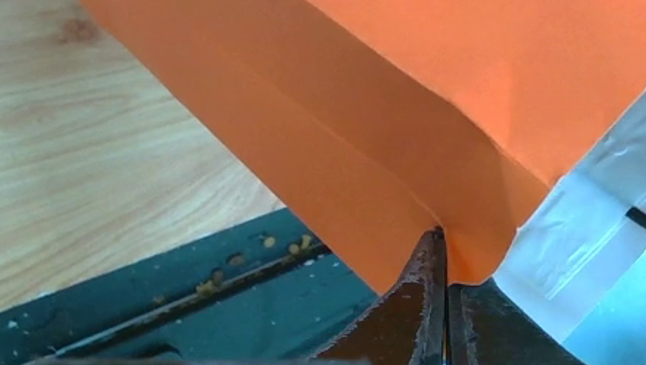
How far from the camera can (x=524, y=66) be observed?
0.10m

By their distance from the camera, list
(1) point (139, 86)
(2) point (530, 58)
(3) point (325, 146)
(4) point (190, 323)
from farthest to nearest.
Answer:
(4) point (190, 323), (1) point (139, 86), (3) point (325, 146), (2) point (530, 58)

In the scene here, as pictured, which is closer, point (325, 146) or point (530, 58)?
point (530, 58)

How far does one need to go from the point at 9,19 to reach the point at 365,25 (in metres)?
0.24

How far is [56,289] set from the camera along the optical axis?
33.7cm

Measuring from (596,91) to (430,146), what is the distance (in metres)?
0.03

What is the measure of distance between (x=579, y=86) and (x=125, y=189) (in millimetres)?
277

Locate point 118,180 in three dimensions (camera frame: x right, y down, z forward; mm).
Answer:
(-97, -1, 338)

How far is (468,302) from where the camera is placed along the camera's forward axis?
9.6 cm

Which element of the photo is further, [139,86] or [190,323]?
[190,323]

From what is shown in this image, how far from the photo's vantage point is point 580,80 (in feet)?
0.33

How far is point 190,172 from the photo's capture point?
352 millimetres

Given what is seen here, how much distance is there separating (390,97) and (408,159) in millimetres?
15

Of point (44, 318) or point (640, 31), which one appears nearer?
point (640, 31)

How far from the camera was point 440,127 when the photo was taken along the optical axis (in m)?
0.11

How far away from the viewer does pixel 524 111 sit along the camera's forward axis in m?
0.10

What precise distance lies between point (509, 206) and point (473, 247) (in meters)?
0.02

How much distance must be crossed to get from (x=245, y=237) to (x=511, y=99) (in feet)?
0.97

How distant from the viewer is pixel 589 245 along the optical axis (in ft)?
0.63

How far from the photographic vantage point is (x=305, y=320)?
15.77 inches

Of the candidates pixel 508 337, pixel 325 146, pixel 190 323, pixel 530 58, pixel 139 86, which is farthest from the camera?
pixel 190 323

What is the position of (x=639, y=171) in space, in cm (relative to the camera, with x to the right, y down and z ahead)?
(10.8, -0.4, 20.3)

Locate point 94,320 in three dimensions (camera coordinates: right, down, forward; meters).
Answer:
(-0.114, 0.070, 0.357)
